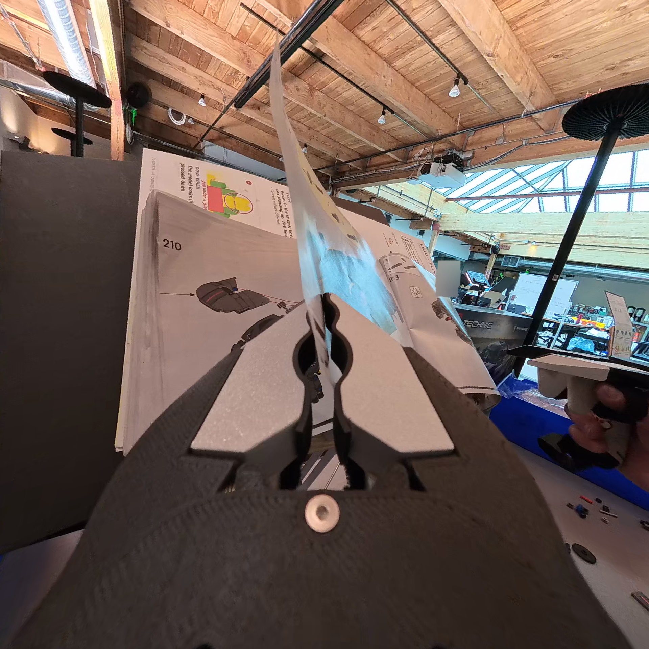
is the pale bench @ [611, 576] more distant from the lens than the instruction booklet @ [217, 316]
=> Yes
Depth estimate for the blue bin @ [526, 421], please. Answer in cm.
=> 57.1 centimetres
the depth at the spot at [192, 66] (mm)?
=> 4201 millimetres
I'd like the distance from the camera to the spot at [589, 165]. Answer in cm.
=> 480.4 centimetres
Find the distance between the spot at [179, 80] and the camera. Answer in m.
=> 4.229 metres
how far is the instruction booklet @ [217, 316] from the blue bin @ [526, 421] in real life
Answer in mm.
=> 656 millimetres
